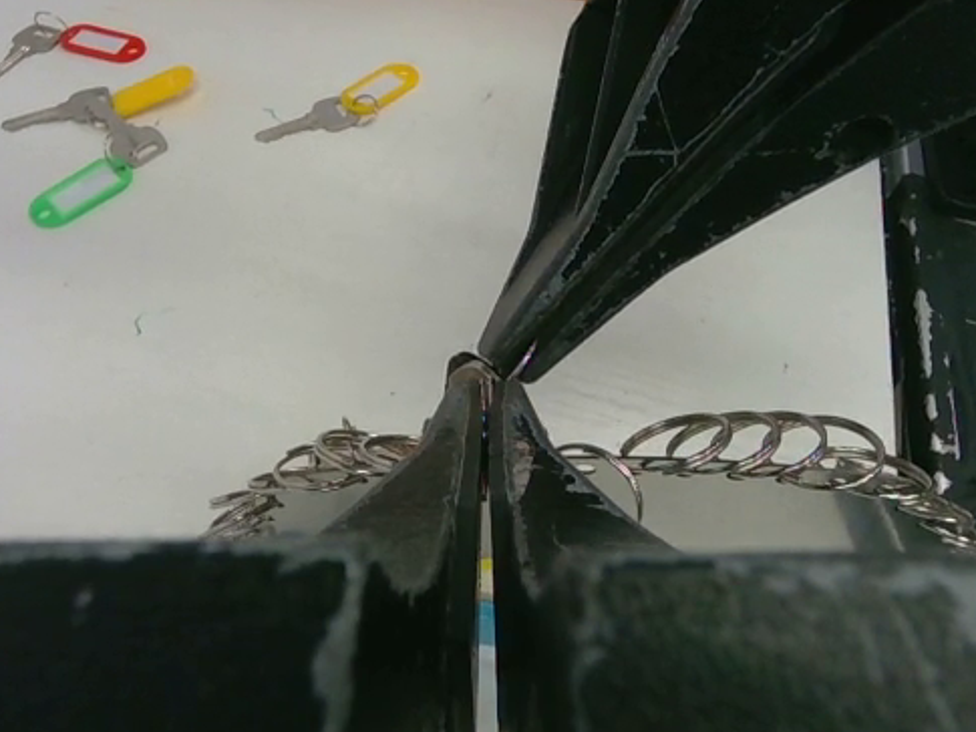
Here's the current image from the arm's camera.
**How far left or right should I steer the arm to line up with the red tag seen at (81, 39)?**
8.9 inches to the left.

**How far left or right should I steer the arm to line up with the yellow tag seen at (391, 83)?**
2.1 inches to the left.

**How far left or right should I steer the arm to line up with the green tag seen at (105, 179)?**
7.1 inches to the left.

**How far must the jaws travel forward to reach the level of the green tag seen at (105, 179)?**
7.7 inches.

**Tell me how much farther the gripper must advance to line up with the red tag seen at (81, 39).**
12.0 inches.

